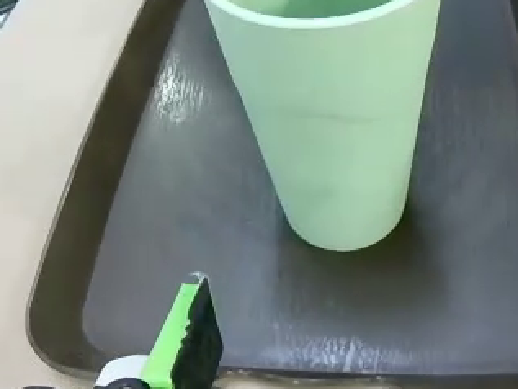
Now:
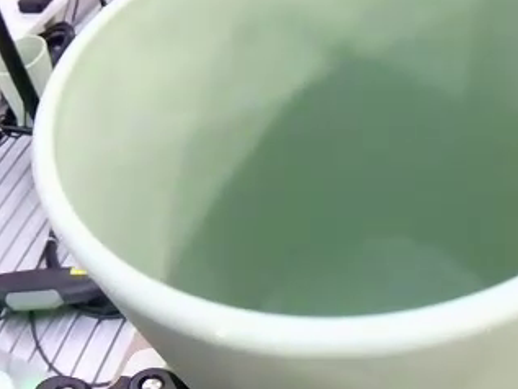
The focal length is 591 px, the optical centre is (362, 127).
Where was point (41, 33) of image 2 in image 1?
out of view
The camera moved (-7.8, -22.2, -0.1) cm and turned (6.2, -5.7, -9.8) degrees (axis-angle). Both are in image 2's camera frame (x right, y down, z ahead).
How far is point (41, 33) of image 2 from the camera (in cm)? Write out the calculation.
Match in image 1: out of view, so can't triangulate
Estimated depth ≈ 95.3 cm
